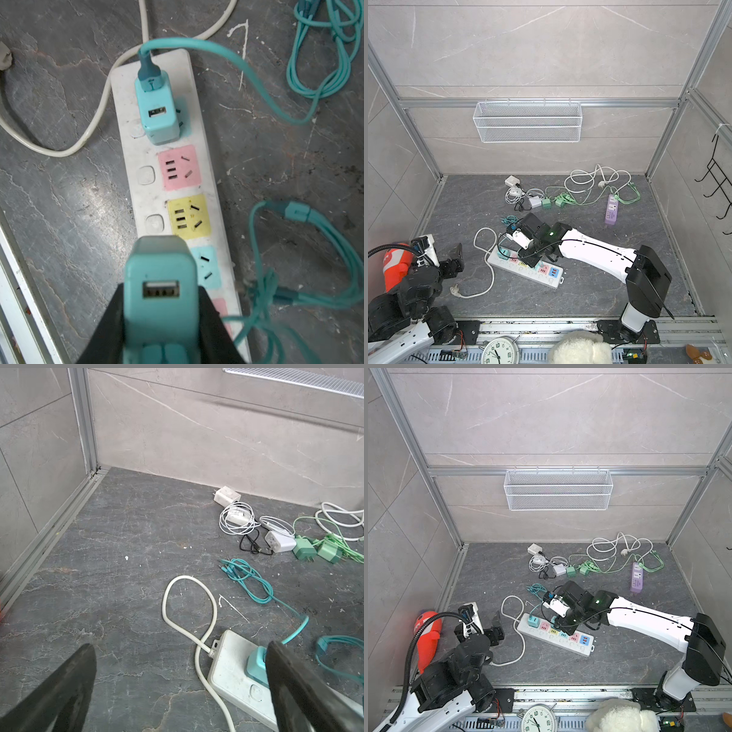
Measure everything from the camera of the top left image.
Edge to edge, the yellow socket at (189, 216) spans 3.3 centimeters.
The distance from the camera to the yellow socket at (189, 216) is 18.8 centimeters.
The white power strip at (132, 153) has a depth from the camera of 19.8 centimeters.
